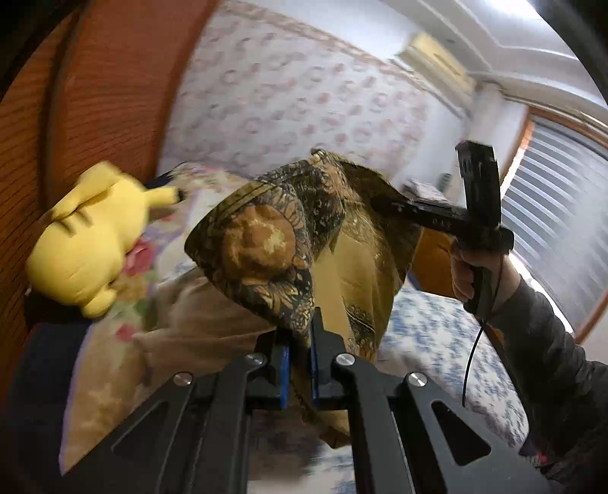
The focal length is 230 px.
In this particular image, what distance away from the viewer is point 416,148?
197.4 cm

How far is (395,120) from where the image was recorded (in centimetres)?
179.6

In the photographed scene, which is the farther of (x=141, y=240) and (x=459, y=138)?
(x=459, y=138)

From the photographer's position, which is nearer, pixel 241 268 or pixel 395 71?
pixel 241 268

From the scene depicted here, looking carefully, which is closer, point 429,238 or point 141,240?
point 141,240

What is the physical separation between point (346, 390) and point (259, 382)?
0.098 ft

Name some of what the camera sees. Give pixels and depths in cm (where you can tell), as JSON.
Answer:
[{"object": "blue floral sheet", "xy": [441, 335], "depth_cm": 39.2}, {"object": "yellow plush toy", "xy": [87, 247]}, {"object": "beige pillow", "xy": [182, 322]}]

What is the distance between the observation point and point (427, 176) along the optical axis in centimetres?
216.9

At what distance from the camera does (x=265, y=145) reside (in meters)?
1.82

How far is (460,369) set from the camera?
326mm

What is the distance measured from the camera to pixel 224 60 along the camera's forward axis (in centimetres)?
130.7

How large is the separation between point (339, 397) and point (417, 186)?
229.8cm

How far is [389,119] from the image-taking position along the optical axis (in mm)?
1787

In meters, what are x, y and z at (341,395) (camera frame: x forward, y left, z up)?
(0.066, -0.013, -0.047)

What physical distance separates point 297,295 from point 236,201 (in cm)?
5.0

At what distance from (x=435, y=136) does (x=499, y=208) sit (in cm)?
238.1

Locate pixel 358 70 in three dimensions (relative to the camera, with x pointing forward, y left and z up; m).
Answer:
(1.509, -0.481, 1.549)

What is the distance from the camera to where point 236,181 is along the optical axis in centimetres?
122.7
